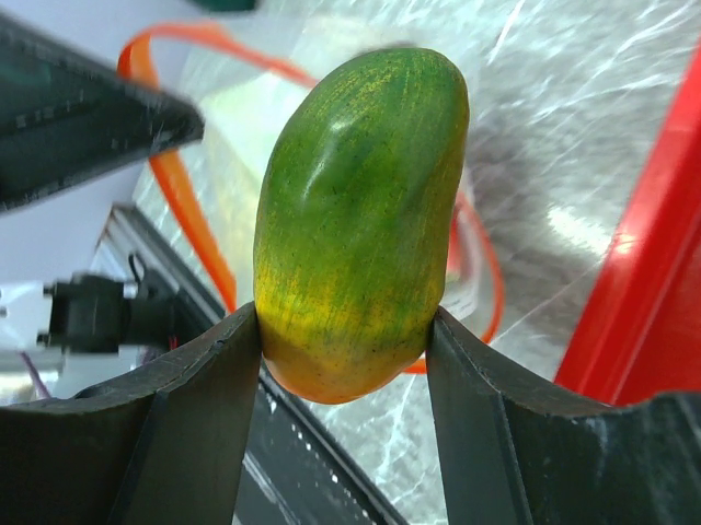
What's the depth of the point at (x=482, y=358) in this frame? 9 centimeters.
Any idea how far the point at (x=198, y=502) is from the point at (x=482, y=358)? 7 centimeters.
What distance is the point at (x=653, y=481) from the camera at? 4 centimeters.
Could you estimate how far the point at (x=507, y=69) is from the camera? 33 centimeters.
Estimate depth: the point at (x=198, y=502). 9 centimeters.
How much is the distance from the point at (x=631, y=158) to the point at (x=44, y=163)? 31 centimeters.
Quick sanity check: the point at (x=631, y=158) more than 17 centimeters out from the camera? Yes.
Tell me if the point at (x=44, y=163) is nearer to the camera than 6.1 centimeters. No.
